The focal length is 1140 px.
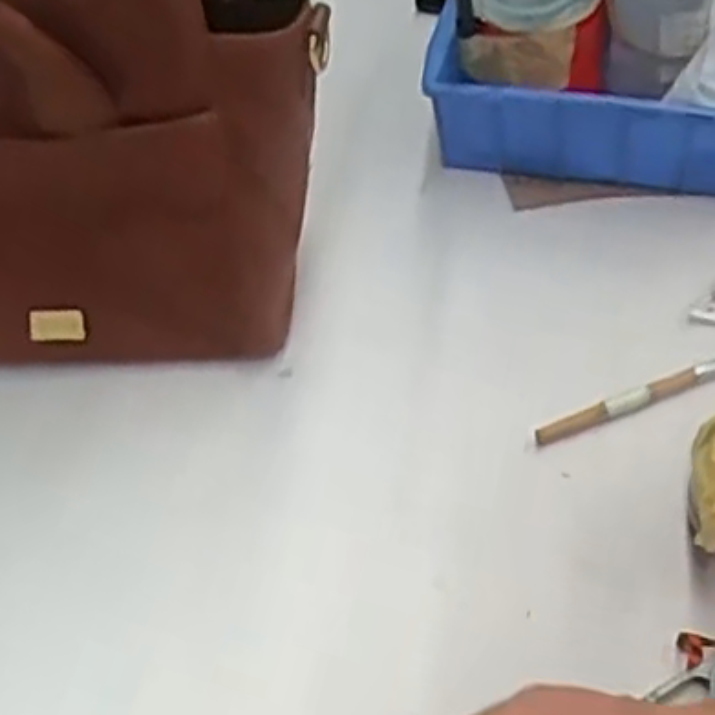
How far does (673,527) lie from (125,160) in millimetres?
306

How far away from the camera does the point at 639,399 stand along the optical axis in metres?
0.567

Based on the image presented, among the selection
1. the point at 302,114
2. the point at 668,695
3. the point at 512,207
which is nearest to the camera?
the point at 668,695

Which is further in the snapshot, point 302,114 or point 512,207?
point 512,207

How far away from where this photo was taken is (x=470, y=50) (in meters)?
0.666

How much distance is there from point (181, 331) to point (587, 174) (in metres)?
0.252

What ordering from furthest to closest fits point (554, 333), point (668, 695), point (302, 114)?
point (554, 333), point (302, 114), point (668, 695)

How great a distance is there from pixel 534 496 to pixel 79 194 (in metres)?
0.258

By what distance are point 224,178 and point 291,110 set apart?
0.046 m

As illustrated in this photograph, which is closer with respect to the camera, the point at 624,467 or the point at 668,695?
the point at 668,695

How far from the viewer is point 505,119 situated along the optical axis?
2.133 feet

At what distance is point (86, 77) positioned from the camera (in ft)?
1.691

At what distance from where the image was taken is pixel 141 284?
584 millimetres

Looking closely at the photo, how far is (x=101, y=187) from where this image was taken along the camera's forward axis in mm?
551

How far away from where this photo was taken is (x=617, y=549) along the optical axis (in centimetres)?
52.0

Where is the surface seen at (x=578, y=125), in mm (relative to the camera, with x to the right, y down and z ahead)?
(124, -129, 635)

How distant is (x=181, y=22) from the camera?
1.668 ft

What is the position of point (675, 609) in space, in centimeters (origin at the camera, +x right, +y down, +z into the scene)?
(14.2, 11.3, 48.8)

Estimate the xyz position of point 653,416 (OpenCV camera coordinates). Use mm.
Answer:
(149, 29, 558)

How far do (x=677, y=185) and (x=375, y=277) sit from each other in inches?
7.30

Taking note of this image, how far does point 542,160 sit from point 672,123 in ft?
0.268

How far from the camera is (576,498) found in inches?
21.33

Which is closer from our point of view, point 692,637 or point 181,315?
point 692,637
